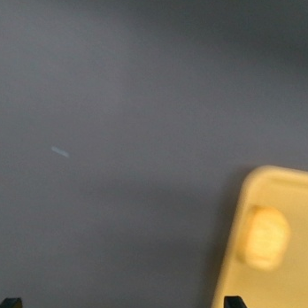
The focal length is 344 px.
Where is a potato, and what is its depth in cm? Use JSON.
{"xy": [264, 236], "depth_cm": 48.6}
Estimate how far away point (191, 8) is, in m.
0.443
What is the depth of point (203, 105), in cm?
47.5
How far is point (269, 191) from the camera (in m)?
0.508
